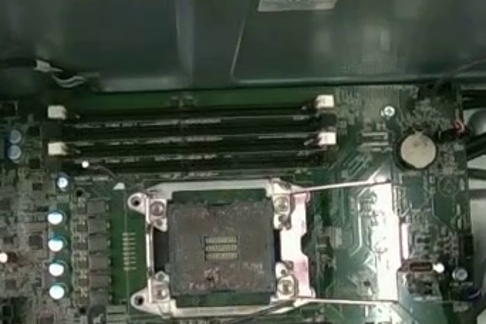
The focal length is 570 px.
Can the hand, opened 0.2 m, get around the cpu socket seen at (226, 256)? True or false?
True
